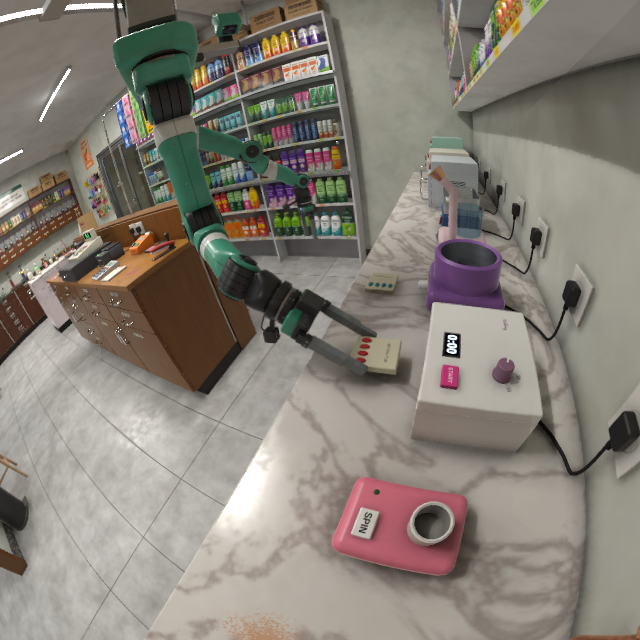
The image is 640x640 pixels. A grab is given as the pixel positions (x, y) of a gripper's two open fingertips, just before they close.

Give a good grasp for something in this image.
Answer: [[367, 280], [400, 284]]

